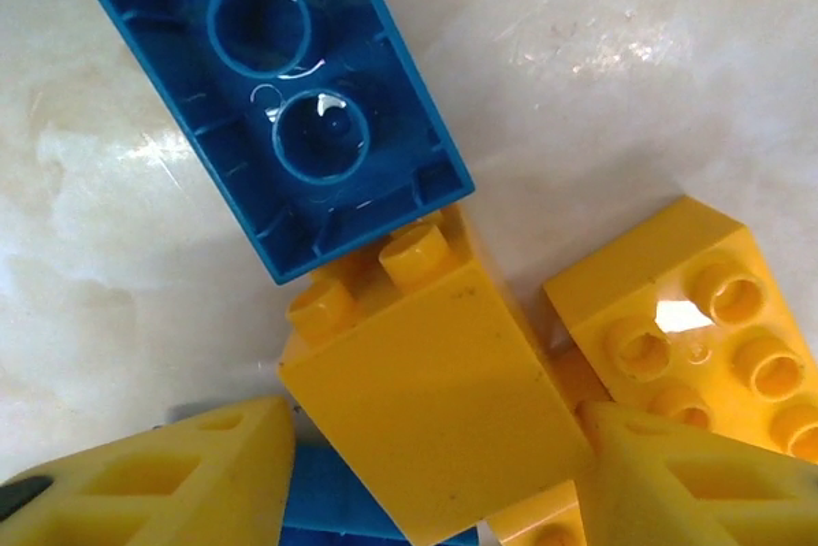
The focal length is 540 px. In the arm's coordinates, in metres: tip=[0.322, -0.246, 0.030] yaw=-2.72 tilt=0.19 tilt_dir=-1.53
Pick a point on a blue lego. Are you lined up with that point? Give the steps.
Blue lego: pixel (244, 2)
Where the gripper would land: (433, 425)
Offset right in the picture: about -0.026 m
Offset up in the picture: about 0.069 m
Picture right, in the arm's axes = (cos(yaw), sin(yaw)) = (cos(-2.72), sin(-2.72)) = (-0.912, -0.409)
Picture up, in the arm's axes = (-sin(yaw), cos(yaw)) = (0.409, -0.912)
Move = offset right * picture right + offset up * picture up = -0.026 * (-0.912, -0.409) + 0.069 * (0.409, -0.912) = (0.052, -0.052) m
Goal = tip + move = (0.322, -0.246) + (0.052, -0.052) = (0.374, -0.298) m
Length of the move = sqrt(0.052^2 + (-0.052)^2) = 0.074 m
Lined up (within 0.02 m)? 0.074 >= 0.02, so no
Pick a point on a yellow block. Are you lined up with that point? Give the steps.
Yellow block: pixel (412, 361)
Where the gripper would land: (433, 425)
Offset right in the picture: about -0.004 m
Offset up in the picture: about 0.021 m
Picture right, in the arm's axes = (cos(yaw), sin(yaw)) = (cos(-2.72), sin(-2.72)) = (-0.912, -0.409)
Picture up, in the arm's axes = (-sin(yaw), cos(yaw)) = (0.409, -0.912)
Move = offset right * picture right + offset up * picture up = -0.004 * (-0.912, -0.409) + 0.021 * (0.409, -0.912) = (0.012, -0.018) m
Goal = tip + move = (0.322, -0.246) + (0.012, -0.018) = (0.334, -0.264) m
Length of the move = sqrt(0.012^2 + (-0.018)^2) = 0.022 m
Lined up (within 0.02 m)? 0.022 >= 0.02, so no
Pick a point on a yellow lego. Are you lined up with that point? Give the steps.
Yellow lego: pixel (676, 312)
Where the gripper would land: (433, 425)
Offset right in the picture: about 0.038 m
Offset up in the picture: about 0.022 m
Picture right, in the arm's axes = (cos(yaw), sin(yaw)) = (cos(-2.72), sin(-2.72)) = (-0.912, -0.409)
Picture up, in the arm's axes = (-sin(yaw), cos(yaw)) = (0.409, -0.912)
Move = offset right * picture right + offset up * picture up = 0.038 * (-0.912, -0.409) + 0.022 * (0.409, -0.912) = (-0.026, -0.036) m
Goal = tip + move = (0.322, -0.246) + (-0.026, -0.036) = (0.296, -0.282) m
Length of the move = sqrt((-0.026)^2 + (-0.036)^2) = 0.044 m
Lined up (within 0.02 m)? 0.044 >= 0.02, so no
